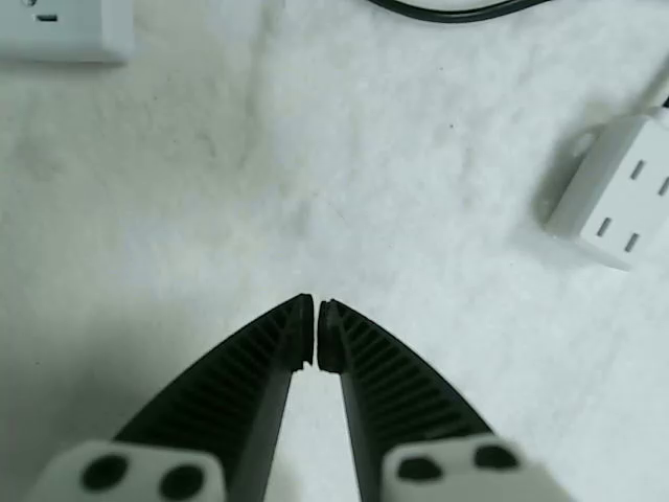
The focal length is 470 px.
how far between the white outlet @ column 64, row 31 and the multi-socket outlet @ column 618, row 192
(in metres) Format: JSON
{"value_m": 0.193}

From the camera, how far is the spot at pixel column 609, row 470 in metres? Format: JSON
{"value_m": 0.200}

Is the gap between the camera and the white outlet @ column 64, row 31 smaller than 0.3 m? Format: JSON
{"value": true}

